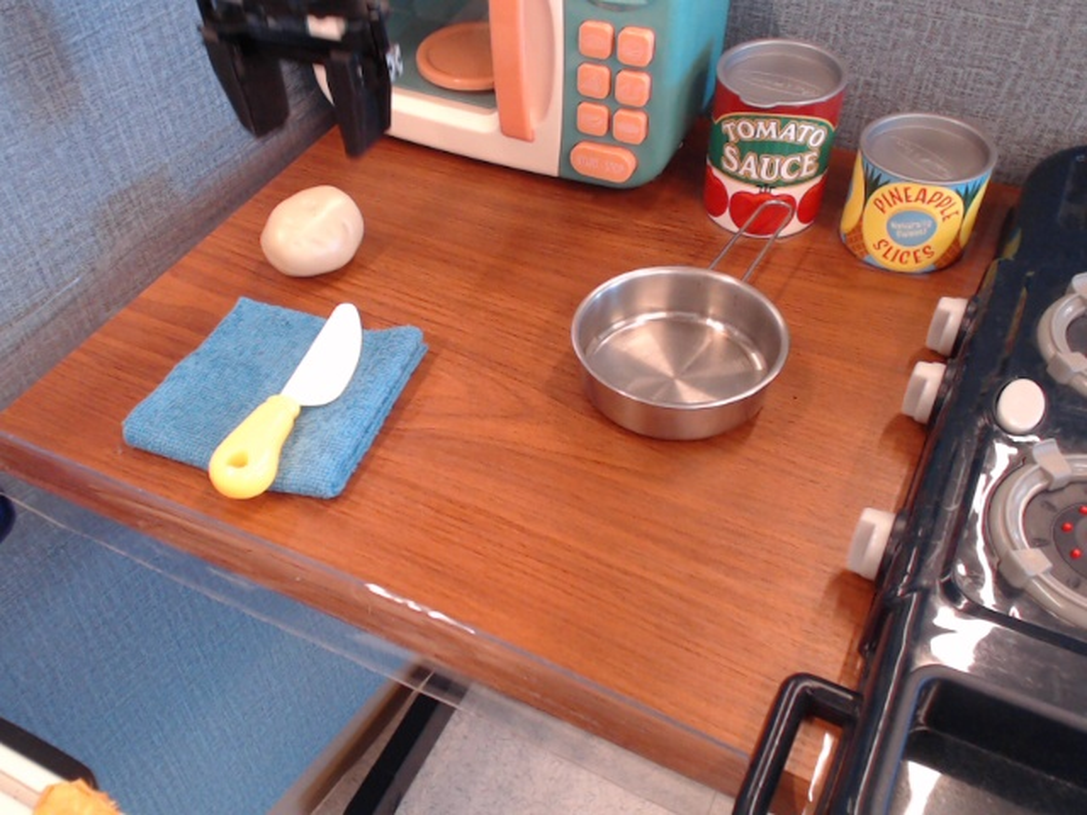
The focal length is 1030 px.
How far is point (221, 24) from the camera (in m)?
0.45
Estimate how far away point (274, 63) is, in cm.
47.8
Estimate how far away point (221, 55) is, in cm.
45.3
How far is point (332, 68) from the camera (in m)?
0.43
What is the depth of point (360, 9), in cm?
41.8
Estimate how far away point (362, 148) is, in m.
0.46
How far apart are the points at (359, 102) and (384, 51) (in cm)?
2.4
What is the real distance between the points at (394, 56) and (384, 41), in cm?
0.8
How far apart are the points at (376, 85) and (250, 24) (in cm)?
7.0
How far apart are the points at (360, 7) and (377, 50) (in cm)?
1.7
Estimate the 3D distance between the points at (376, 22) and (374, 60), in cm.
1.6
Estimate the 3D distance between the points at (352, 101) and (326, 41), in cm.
2.9
